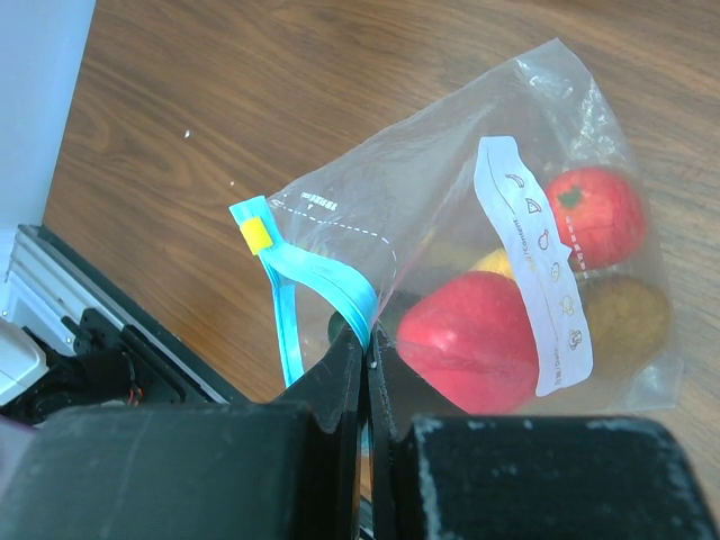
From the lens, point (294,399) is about 8.1 cm away.
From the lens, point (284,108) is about 42.8 cm away.
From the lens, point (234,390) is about 48.0 cm away.
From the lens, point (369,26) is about 38.4 cm away.
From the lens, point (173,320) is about 51.6 cm away.
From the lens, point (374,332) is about 12.9 cm away.
